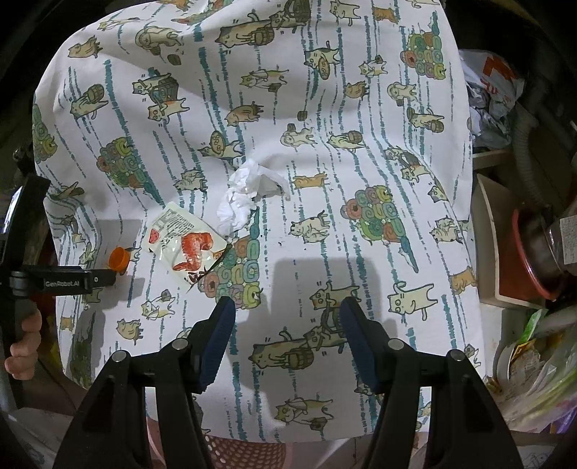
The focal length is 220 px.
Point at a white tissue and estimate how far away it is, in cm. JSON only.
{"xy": [251, 181], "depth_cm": 22.4}
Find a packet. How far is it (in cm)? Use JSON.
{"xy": [181, 240], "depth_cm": 21.7}
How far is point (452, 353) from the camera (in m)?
0.061
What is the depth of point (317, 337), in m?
0.171
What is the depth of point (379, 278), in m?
0.190
